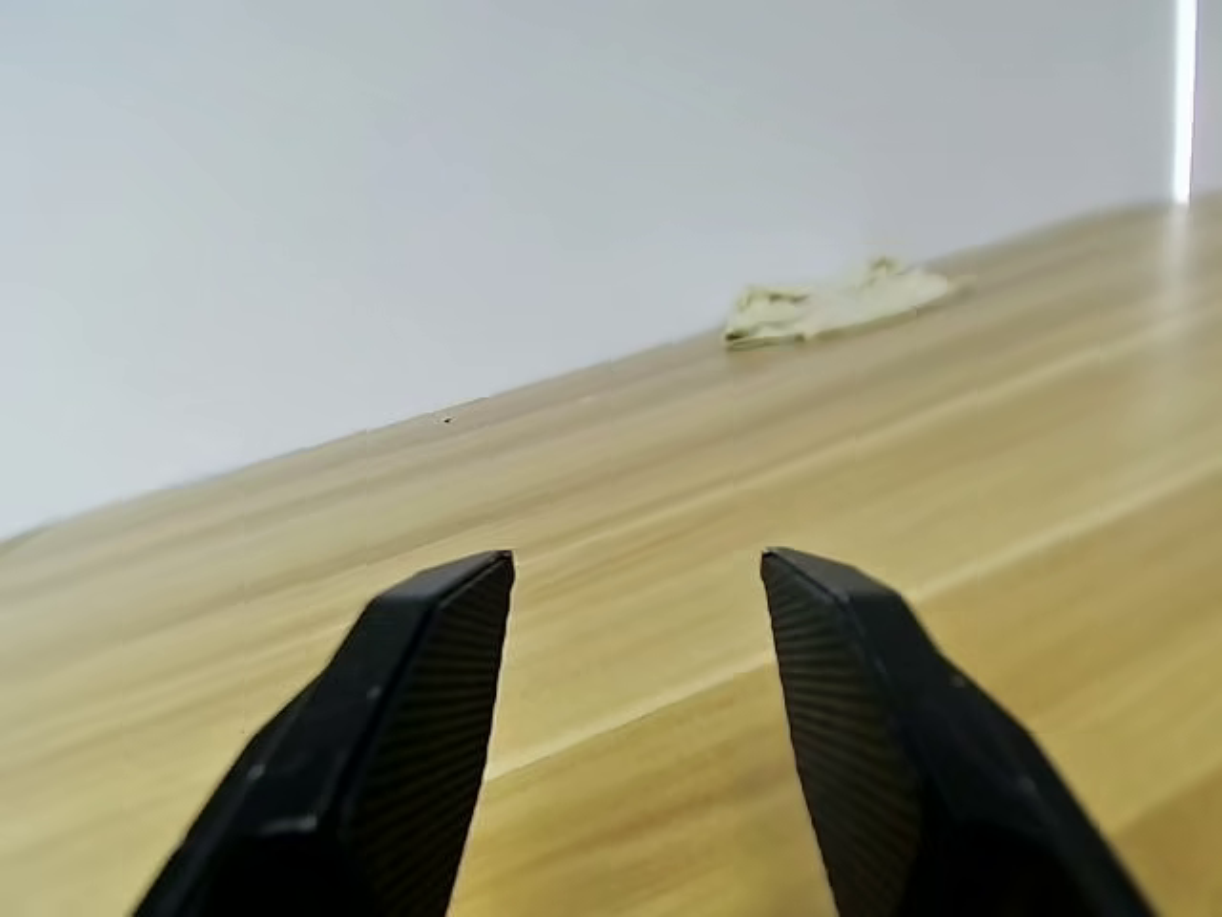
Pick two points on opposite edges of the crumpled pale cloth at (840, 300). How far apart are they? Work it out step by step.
True span ~ 22.7 cm
Edge pixels: (725, 327), (944, 276)
Span in the image = sqrt((944 - 725)**2 + (327 - 276)**2) = 225 px
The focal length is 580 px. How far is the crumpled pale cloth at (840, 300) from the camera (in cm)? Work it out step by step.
Depth = focal length * true span / span in the image = 580 * 22.7 / 225 = 58.5 cm
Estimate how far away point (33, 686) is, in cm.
29.0
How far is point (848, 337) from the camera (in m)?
0.523
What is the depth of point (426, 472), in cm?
45.6
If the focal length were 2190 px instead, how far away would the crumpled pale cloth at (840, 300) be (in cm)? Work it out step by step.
Depth = focal length * true span / span in the image = 2190 * 22.7 / 225 = 220.9 cm
